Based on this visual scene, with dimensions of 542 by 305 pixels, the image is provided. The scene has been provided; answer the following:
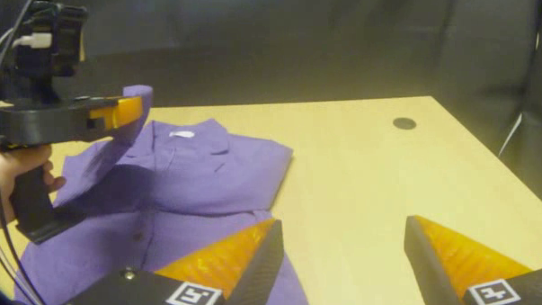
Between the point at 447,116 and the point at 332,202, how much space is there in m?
0.398

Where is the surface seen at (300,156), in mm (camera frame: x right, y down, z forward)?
(52, 8, 514)

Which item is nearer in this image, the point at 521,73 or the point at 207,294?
the point at 207,294

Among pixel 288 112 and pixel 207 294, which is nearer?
pixel 207 294

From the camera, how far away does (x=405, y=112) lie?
610 millimetres

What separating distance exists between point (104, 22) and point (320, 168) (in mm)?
662

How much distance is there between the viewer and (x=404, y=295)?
0.264 meters

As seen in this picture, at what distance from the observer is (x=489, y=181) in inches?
14.92

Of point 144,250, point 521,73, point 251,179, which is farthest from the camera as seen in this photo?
point 521,73

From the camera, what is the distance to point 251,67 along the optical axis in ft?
2.140

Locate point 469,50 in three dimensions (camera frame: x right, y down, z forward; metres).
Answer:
(0.485, -0.273, 0.545)

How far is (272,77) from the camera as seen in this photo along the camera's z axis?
2.191 ft

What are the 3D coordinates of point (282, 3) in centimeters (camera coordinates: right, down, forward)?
(1.1, -35.6, 54.1)

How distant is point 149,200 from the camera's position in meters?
0.414

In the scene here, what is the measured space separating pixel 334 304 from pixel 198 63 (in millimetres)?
615

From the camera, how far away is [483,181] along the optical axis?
15.09 inches

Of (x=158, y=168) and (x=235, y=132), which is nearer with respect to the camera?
(x=158, y=168)

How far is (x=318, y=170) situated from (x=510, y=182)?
336mm

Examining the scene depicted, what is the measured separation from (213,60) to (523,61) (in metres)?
0.789

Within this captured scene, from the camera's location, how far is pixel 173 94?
71.0cm

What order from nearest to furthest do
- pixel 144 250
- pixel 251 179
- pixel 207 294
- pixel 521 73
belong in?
pixel 207 294
pixel 144 250
pixel 251 179
pixel 521 73

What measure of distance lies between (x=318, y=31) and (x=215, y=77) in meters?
0.277

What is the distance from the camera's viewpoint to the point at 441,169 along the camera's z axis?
42.8cm
